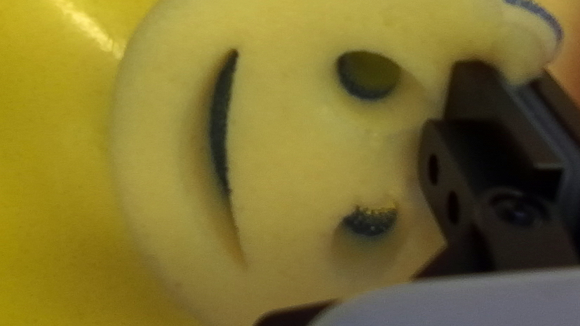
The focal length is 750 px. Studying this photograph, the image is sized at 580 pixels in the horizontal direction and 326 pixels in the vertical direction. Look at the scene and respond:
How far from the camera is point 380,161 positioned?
0.553ft

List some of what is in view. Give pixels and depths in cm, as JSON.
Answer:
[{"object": "cream smiley sponge", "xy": [282, 66], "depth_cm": 16.4}]

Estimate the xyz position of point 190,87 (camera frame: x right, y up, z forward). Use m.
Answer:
(-0.023, 0.017, 0.171)

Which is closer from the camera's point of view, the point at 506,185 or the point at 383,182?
the point at 506,185

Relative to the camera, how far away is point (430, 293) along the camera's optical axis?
80 millimetres

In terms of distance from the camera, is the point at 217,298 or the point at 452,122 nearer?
the point at 452,122

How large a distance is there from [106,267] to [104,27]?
0.090m

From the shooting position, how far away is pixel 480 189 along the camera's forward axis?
12.8 centimetres

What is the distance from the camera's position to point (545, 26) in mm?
152

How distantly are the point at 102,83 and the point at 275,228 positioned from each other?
10.6cm

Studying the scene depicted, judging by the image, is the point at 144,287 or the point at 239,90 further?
the point at 144,287

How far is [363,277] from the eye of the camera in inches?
7.07

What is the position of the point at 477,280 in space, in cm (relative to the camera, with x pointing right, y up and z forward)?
(2.0, -1.2, 8.3)

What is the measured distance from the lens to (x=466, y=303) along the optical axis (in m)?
0.079

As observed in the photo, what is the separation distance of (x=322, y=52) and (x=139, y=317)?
0.156 metres

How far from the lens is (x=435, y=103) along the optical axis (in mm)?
160

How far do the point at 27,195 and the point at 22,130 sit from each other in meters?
0.025

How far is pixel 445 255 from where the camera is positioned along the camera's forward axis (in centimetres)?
11.5
